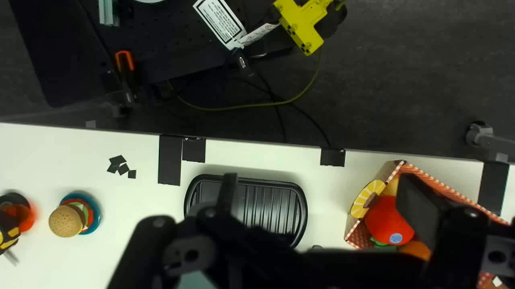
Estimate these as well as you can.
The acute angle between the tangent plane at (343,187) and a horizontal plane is 0 deg.
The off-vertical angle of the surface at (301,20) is 66 deg.
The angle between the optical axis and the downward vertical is 13 deg.
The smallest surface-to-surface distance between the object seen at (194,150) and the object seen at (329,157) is 24.0cm.
